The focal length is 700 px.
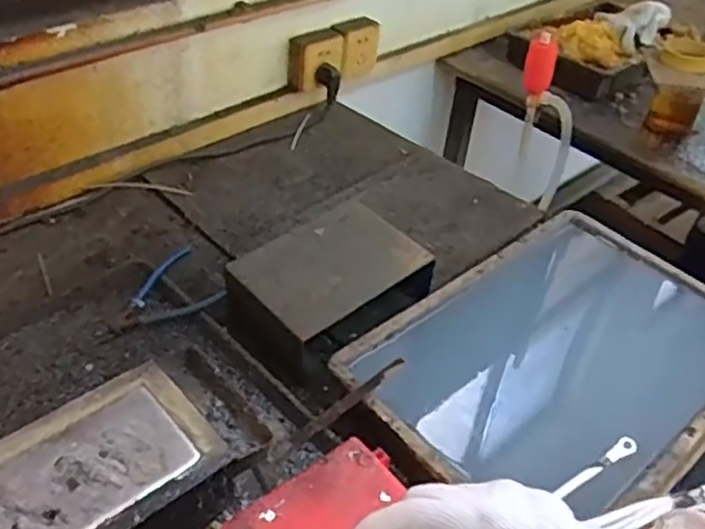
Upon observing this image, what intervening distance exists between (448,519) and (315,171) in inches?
29.74

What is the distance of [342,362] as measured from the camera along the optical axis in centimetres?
71.1

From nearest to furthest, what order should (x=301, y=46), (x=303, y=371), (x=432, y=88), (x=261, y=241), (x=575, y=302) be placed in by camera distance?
(x=303, y=371) < (x=575, y=302) < (x=261, y=241) < (x=301, y=46) < (x=432, y=88)

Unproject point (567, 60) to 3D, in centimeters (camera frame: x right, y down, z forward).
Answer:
(40.4, -38.4, 131.8)

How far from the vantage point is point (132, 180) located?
1039 mm

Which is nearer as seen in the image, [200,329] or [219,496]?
[219,496]

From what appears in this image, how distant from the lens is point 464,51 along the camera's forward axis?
1444 mm

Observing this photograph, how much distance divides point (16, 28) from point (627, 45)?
112.3 cm

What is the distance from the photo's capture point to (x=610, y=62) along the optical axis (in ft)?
4.42

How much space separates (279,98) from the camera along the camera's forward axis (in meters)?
1.18

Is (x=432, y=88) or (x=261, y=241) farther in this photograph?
(x=432, y=88)

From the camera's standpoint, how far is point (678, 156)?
119.9 cm

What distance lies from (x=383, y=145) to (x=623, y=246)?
1.435 ft

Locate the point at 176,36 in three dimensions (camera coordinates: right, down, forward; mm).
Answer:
(-249, -325, 981)

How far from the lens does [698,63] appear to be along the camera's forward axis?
1.19m

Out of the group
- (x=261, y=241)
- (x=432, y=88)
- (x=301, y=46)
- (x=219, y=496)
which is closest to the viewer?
(x=219, y=496)

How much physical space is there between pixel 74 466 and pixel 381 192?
588 mm

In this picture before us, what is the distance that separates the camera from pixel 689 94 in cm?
120.4

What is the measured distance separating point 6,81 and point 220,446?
0.57 metres

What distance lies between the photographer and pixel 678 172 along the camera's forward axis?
117.7 cm

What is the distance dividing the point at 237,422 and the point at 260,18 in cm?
68.4

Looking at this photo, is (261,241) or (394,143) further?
(394,143)

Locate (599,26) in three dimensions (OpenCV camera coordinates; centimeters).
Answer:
(49.5, -47.8, 140.7)
